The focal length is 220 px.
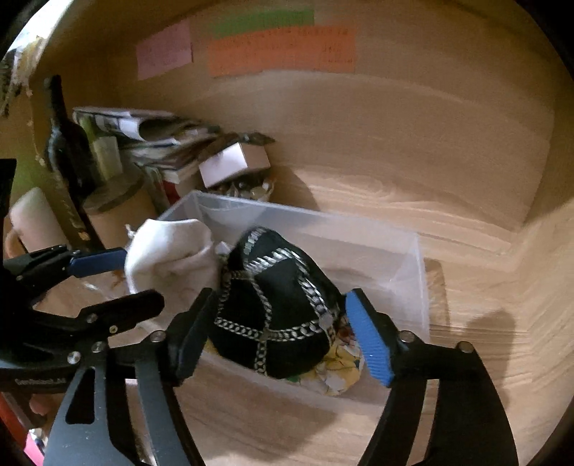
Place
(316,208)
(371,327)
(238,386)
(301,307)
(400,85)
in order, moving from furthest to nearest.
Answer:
(316,208), (400,85), (238,386), (301,307), (371,327)

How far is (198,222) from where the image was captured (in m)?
0.165

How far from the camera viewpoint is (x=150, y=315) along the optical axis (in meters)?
0.105

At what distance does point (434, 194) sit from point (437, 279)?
11.5cm

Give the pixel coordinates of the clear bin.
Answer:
[412, 265]

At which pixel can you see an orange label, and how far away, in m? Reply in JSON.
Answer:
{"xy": [282, 50], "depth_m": 0.203}

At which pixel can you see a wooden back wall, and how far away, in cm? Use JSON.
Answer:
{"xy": [394, 125], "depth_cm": 21.9}

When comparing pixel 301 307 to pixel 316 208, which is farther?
pixel 316 208

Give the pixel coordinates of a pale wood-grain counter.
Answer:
(484, 322)

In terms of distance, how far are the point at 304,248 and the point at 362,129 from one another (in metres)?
0.165

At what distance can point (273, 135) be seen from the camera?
28.8 cm

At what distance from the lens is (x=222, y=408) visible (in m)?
0.134

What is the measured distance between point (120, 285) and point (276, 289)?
0.233 m

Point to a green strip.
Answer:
[261,21]

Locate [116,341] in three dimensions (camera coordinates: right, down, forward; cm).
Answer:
(-18.2, 11.5, 17.0)

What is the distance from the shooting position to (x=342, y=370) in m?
0.144

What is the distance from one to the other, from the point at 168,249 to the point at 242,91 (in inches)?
9.61

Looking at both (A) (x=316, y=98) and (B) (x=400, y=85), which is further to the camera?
(A) (x=316, y=98)

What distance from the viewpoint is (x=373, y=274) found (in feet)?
0.733

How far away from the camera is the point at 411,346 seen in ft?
0.212

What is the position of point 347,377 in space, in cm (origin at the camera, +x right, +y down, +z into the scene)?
(5.0, 10.9, 14.0)

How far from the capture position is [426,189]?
24.8 cm
